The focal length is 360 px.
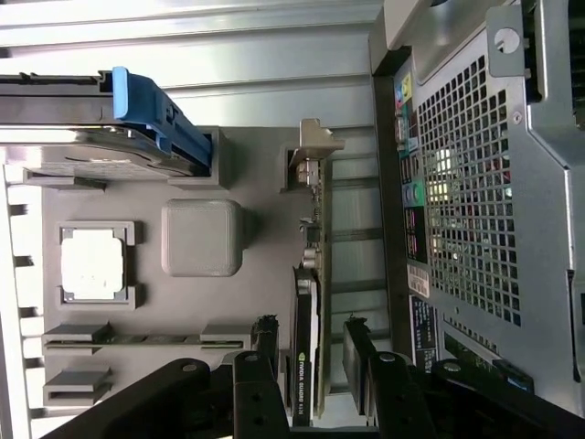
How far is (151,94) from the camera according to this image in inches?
4.79

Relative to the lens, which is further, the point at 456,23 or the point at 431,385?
the point at 456,23

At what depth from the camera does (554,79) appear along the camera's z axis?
0.124m

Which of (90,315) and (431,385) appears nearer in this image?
(431,385)

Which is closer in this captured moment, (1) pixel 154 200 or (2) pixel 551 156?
(2) pixel 551 156

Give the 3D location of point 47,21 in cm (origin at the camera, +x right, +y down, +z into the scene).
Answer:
(-18.6, -15.5, 27.2)

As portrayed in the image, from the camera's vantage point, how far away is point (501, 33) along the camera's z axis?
0.404 ft

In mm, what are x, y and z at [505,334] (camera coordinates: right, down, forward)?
(89, 46, 147)

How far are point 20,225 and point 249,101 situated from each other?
201 millimetres

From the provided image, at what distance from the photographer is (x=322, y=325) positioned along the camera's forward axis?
0.199 metres

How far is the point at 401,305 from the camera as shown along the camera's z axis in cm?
26.3

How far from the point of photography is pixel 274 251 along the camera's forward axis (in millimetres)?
273

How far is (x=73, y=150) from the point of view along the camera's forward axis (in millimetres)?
138

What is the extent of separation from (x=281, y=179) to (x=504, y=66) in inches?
5.44

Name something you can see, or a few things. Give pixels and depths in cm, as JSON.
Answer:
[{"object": "gpu", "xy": [303, 302], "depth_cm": 19.8}, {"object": "computer case", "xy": [475, 229], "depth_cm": 16.5}]

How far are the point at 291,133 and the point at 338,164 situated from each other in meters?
0.043

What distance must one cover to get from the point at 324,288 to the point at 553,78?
0.453 ft

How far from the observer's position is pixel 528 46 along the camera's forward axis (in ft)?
0.412
